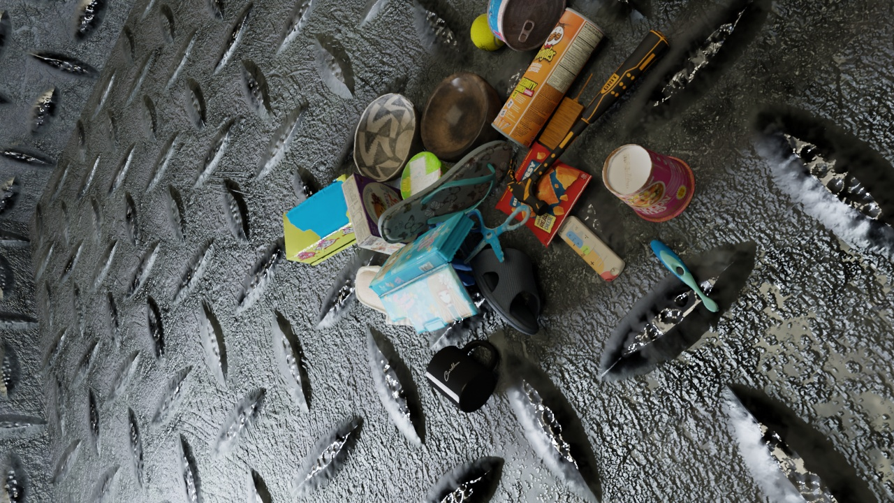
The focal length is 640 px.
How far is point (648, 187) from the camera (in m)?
0.829
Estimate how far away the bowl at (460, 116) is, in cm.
115.4
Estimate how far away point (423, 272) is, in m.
0.998
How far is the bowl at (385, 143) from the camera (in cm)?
126.6
